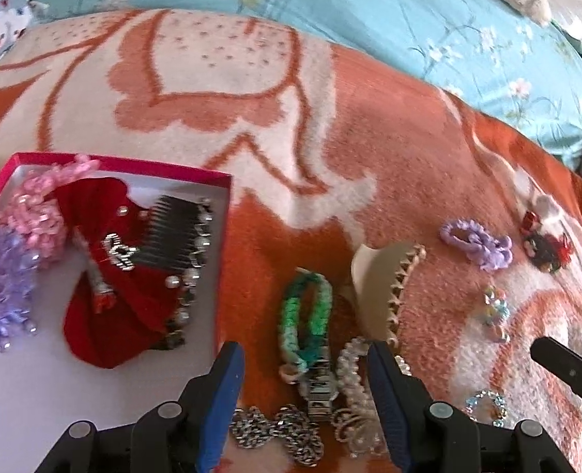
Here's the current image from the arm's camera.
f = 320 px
- Check if the point at (60, 117) is closer to camera than the point at (464, 109).
- Yes.
- From where this photo was taken, how far away is the point at (270, 300) (centimeters)? Spell it out.
- Twenty-four centimetres.
- What's the range from the camera to the point at (267, 251) (centimeters)? Spell it out.
- Twenty-six centimetres.
- Depth check: is the point at (218, 307) in front of the point at (295, 249) from the camera's point of view?
- Yes.
- Along the viewing direction, how far away is the point at (537, 173) (centimeters)? Spell it out.
- Fifty centimetres.
